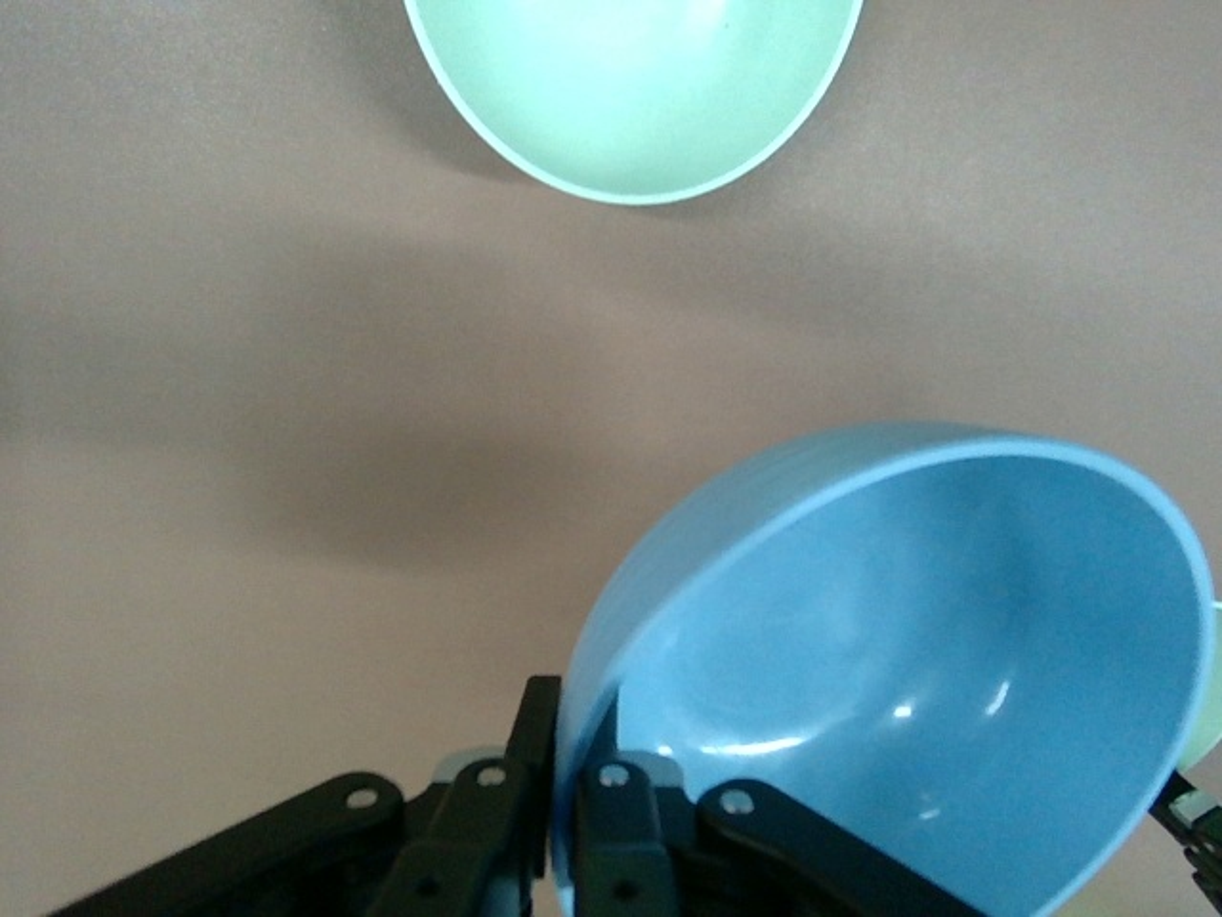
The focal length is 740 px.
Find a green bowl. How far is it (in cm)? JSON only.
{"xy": [617, 100], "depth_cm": 25.7}
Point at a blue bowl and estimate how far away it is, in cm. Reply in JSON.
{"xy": [936, 629], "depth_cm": 18.6}
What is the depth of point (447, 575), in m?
0.339
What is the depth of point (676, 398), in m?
0.321
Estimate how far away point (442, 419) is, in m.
0.307
